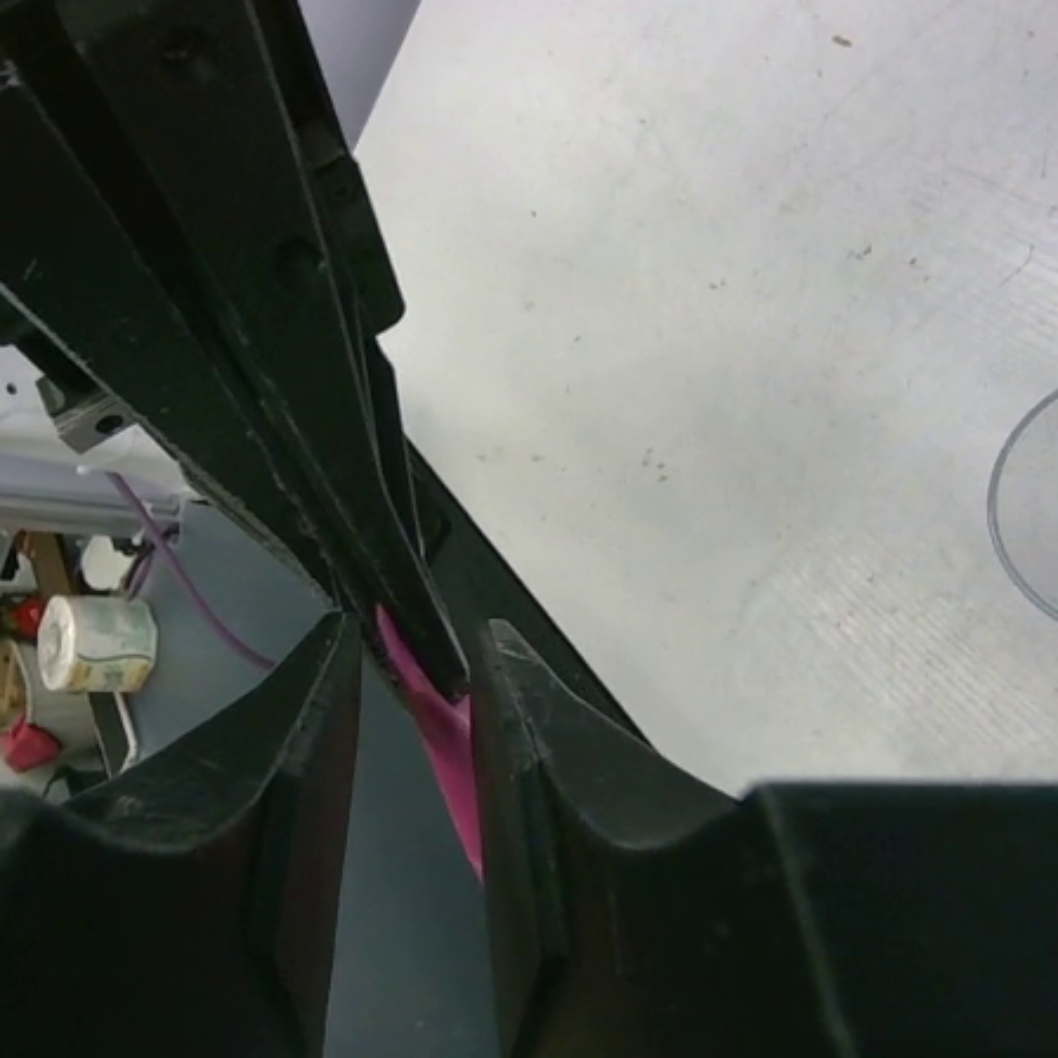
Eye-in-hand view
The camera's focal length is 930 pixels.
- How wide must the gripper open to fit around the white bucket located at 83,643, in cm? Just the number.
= 12.9
